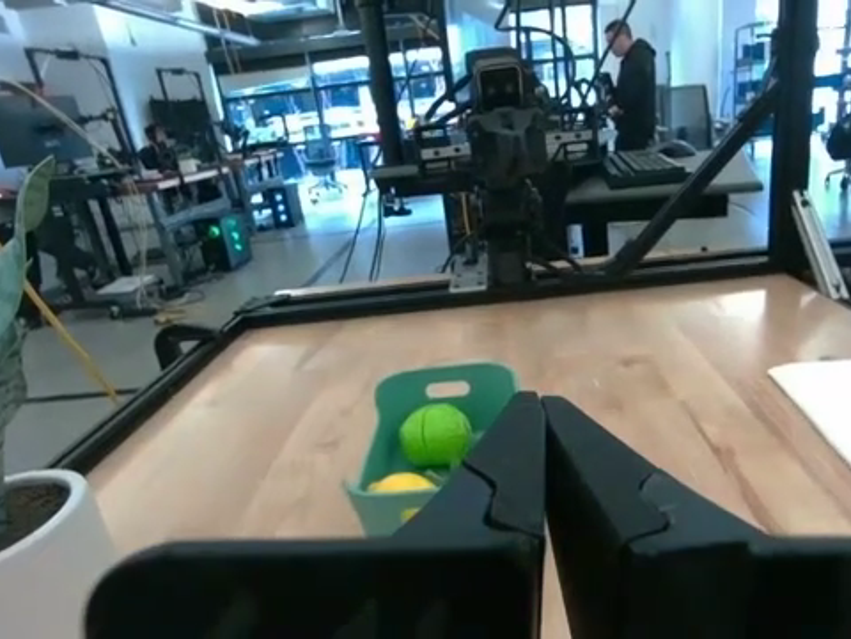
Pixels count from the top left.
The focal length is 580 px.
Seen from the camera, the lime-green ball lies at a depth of 15.4 inches.
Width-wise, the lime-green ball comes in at 1.9 inches.
